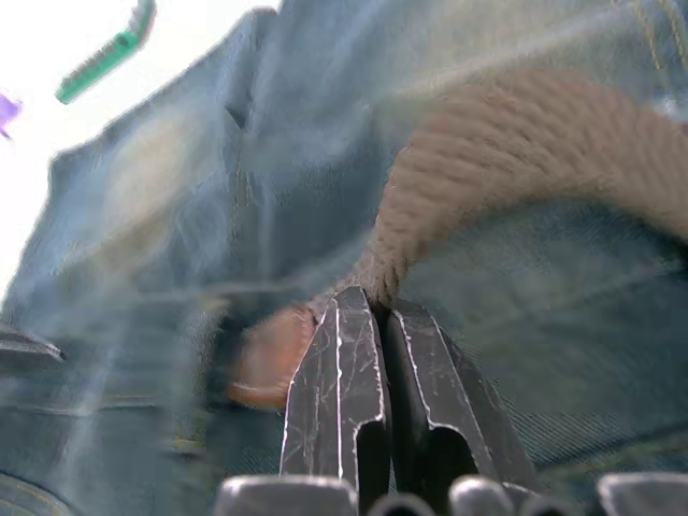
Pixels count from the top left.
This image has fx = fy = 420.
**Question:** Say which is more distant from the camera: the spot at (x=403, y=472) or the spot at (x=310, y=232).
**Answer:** The spot at (x=310, y=232) is deeper.

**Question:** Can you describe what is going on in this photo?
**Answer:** A dark, scuffed two-jawed gripper reaches in from the bottom and closes around a brown braided belt with a smooth reddish-brown end. The belt lies over faded blue denim clothing. Behind it is a bright white area with a green object and a bit of something purple.

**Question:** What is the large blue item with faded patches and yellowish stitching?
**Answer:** It is a piece of denim clothing that looks like jeans.

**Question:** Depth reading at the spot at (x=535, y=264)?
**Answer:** The depth is 0.118 meters.

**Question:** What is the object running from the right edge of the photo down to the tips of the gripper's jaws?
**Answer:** It is a brown braided belt.

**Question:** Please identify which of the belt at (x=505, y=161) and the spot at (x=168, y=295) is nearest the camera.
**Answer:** The belt at (x=505, y=161) sits closer.

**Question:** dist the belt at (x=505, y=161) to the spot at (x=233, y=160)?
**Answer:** Close to 0.195 meters.

